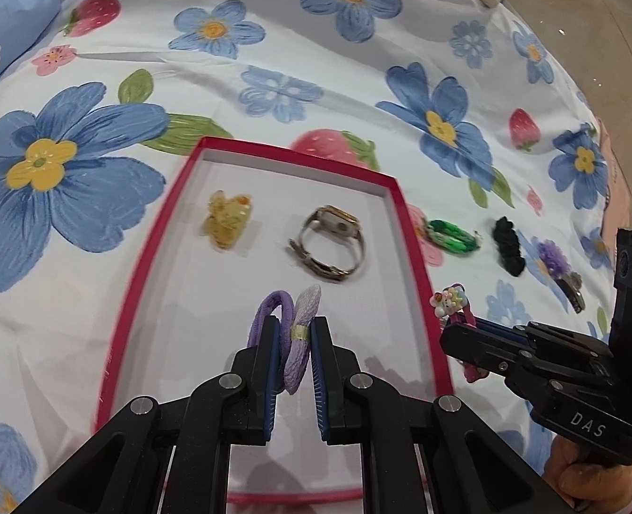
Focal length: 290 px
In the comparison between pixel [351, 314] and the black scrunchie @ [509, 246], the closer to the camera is pixel [351, 314].
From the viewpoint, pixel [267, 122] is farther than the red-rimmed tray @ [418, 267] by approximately 3.6 inches.
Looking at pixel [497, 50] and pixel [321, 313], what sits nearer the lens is pixel [321, 313].
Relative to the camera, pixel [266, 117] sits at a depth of 13.3 inches.
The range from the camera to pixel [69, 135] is 8.0 inches.
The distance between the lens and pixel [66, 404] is 4.2 inches.
